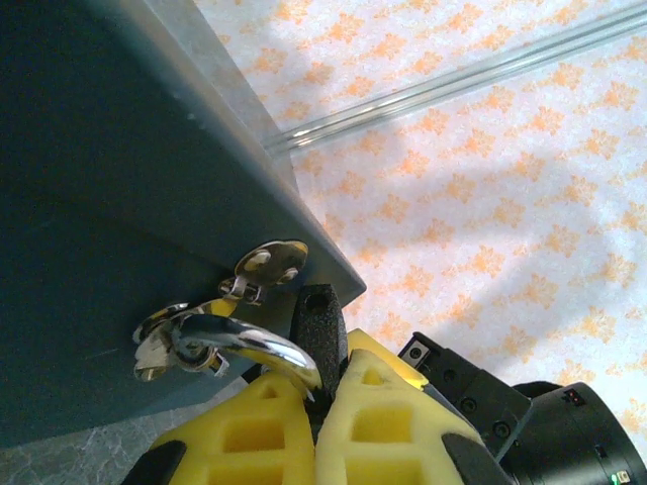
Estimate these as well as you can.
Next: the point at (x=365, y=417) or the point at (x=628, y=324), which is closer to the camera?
The nearer to the camera, of the point at (x=365, y=417) and the point at (x=628, y=324), is the point at (x=365, y=417).
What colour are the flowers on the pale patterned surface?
Orange
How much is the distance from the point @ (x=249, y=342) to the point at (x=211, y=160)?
The distance of the point @ (x=249, y=342) from the point at (x=211, y=160) is about 3.6 centimeters.
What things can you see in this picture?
A dark box-like object with shiny metal fittings, yellow gripper fingers, black gripper parts, and a flower-patterned surface with a clear strip across it.
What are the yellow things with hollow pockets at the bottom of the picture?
They are the soft-looking fingers of a gripper.
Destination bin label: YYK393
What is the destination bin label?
YYK393
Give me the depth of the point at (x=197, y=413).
The distance between the lens and the point at (x=197, y=413) is 22.2 centimeters.
